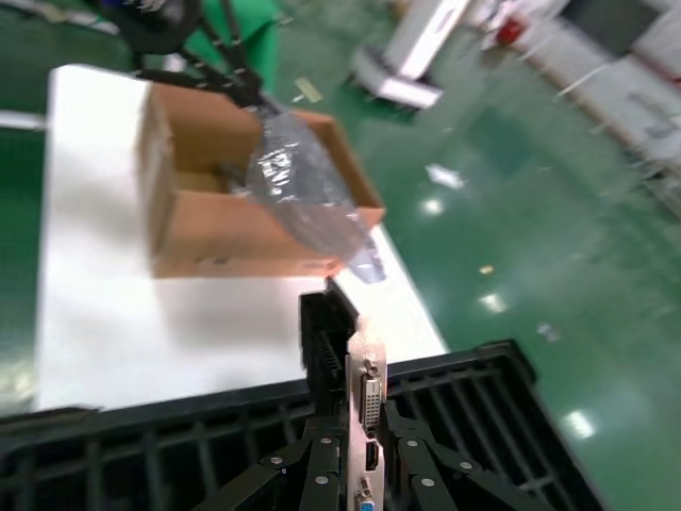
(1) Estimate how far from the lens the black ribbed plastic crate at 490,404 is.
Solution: 530 mm
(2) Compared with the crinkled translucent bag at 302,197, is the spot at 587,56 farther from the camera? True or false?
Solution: true
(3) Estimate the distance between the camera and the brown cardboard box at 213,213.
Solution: 509 mm
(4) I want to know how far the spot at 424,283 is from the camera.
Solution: 2029 mm
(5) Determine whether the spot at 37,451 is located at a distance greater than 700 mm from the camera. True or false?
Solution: false
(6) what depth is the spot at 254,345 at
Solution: 572 mm
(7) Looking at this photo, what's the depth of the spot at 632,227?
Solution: 4228 mm
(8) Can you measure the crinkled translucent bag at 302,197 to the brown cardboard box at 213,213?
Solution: 211 mm
